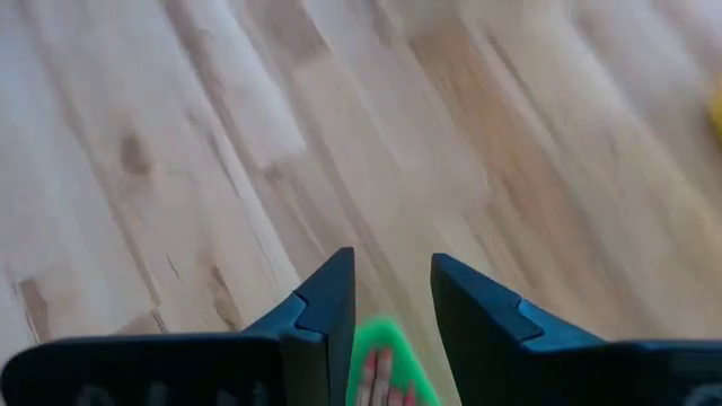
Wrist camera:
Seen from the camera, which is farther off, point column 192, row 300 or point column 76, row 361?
point column 192, row 300
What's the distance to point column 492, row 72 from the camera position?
227 mm
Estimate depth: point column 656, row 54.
216 mm
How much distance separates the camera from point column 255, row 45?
249 mm
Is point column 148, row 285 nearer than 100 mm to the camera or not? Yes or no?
no
